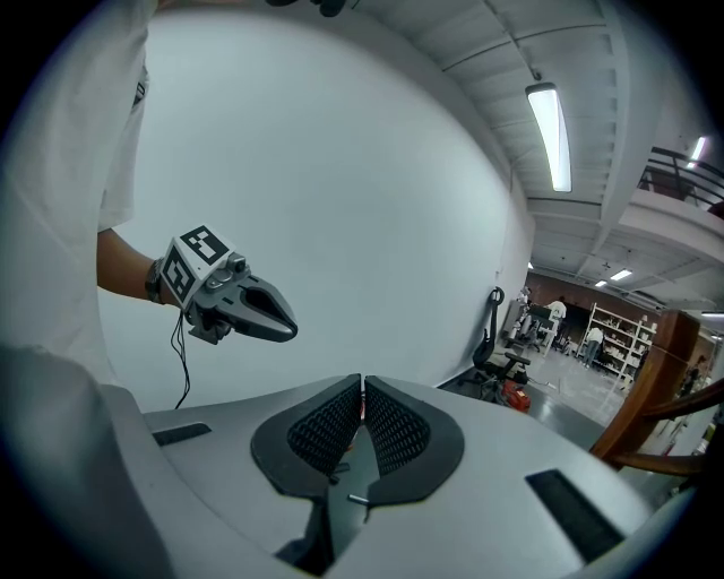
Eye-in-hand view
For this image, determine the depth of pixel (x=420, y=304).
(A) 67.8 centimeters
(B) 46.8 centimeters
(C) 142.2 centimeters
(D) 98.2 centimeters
(D)
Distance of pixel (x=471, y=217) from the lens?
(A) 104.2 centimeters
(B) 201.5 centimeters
(A)
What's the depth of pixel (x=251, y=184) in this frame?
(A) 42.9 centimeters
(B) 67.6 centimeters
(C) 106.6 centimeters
(A)
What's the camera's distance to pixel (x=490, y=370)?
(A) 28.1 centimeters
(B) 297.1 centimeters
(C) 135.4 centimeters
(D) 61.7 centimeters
(C)
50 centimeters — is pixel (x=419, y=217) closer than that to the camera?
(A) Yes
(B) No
(B)
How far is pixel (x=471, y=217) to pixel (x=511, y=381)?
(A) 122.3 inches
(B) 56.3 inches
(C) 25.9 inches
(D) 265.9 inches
(B)
